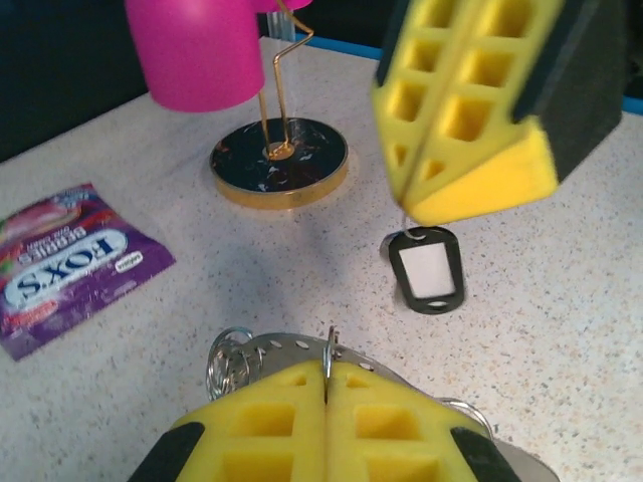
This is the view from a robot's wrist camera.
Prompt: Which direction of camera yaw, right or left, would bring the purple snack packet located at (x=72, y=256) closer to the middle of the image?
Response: Left.

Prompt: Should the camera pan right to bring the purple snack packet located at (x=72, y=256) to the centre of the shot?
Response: No.

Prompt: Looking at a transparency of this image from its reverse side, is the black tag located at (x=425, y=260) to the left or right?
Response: Left.

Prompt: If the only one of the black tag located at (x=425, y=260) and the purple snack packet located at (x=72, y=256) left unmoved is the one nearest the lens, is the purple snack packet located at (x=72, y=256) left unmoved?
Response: No.

